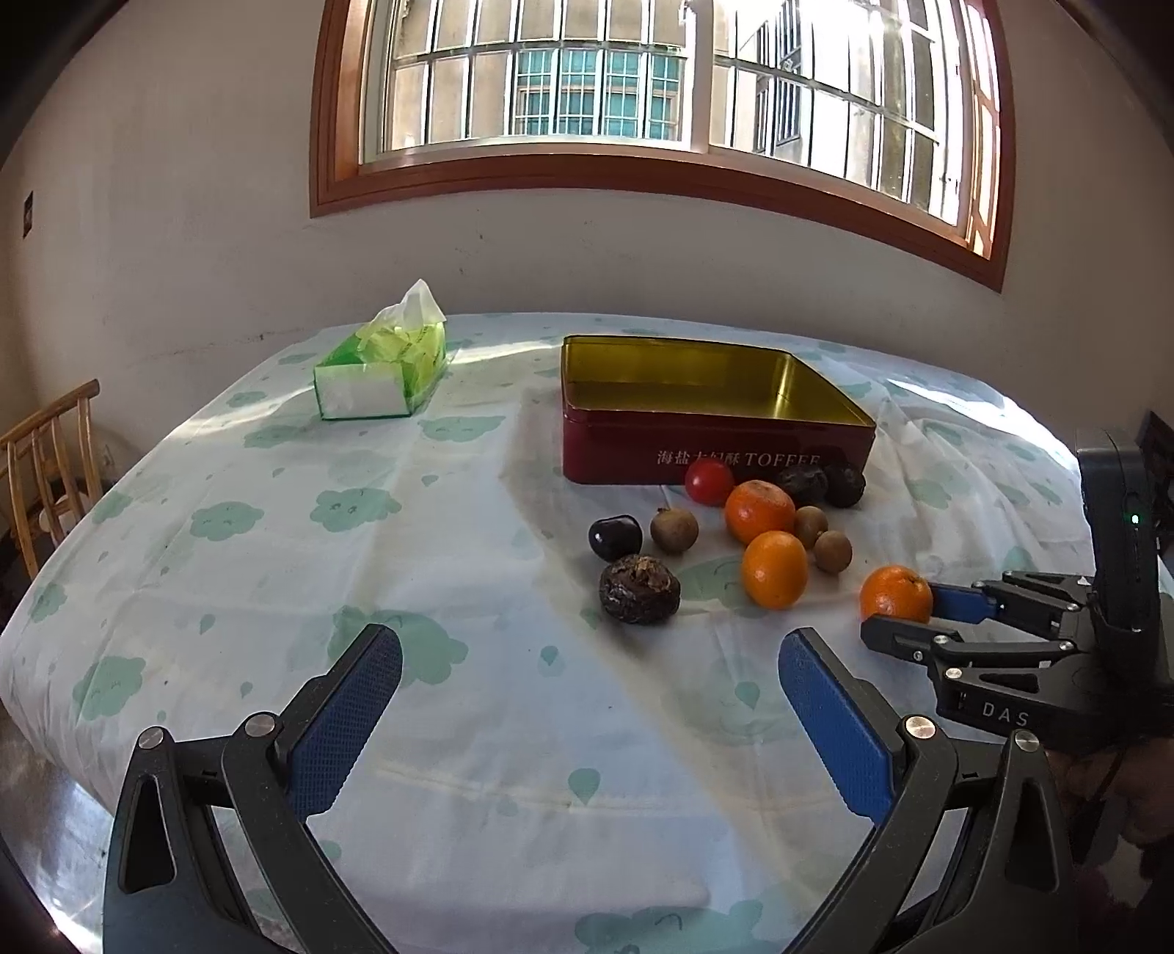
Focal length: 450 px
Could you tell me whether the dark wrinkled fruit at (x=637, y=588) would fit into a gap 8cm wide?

Yes.

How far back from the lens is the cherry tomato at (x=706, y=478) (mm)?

267mm.

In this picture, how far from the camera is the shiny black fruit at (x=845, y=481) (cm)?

I'd estimate 28cm.

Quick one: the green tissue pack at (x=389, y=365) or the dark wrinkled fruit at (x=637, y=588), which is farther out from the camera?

Probably the green tissue pack.

